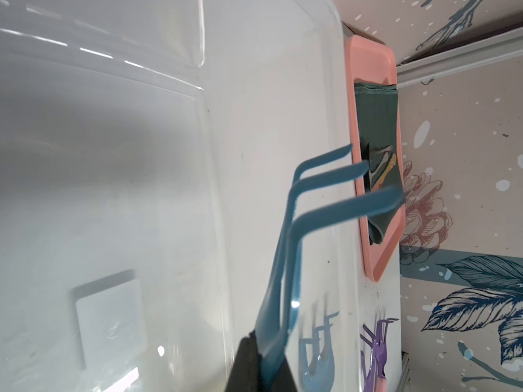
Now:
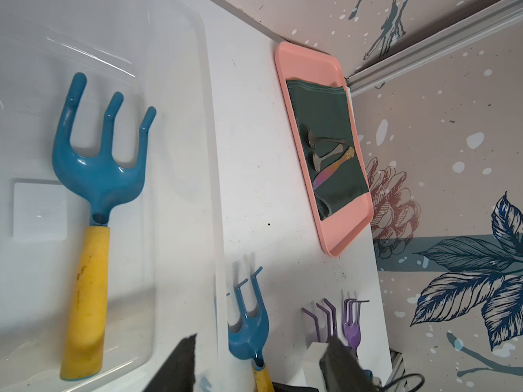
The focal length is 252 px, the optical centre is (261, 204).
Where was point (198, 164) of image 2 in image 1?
[273, 209]
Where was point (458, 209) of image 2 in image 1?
[493, 227]
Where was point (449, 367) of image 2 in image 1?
[455, 372]
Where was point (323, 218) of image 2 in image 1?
[372, 243]
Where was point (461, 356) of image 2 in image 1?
[468, 364]
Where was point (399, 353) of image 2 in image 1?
[406, 353]
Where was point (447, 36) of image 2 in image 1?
[520, 37]
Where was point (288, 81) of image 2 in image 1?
[355, 85]
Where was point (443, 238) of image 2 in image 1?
[472, 254]
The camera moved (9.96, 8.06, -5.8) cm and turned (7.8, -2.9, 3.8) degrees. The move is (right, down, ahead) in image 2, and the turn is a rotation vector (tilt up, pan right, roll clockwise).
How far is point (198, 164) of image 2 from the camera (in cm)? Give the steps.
Match in image 1: (273, 209)
Lens distortion: small
Without the rotation = (273, 209) rotated by (-7.8, 2.9, -3.8) degrees = (288, 242)
Parallax in x = 288 - 198 = 90 px
Pixels from centre = 288 - 261 = 27 px
Depth = (focal length * move right - pixels from centre * move ahead) / parallax = (252 * 9.96 - 27 * (-5.8)) / 90 = (2509.92 - (-156.6)) / 90 = 2666.52 / 90 = 29.6 cm
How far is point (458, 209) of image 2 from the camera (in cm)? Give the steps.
Match in image 1: (493, 227)
Lens distortion: small
Without the rotation = (493, 227) rotated by (-7.8, 2.9, -3.8) degrees = (525, 247)
Parallax in x = 525 - 458 = 67 px
Pixels from centre = 525 - 261 = 264 px
Depth = (focal length * move right - pixels from centre * move ahead) / parallax = (252 * 9.96 - 264 * (-5.8)) / 67 = (2509.92 - (-1531.2)) / 67 = 4041.12 / 67 = 60.3 cm
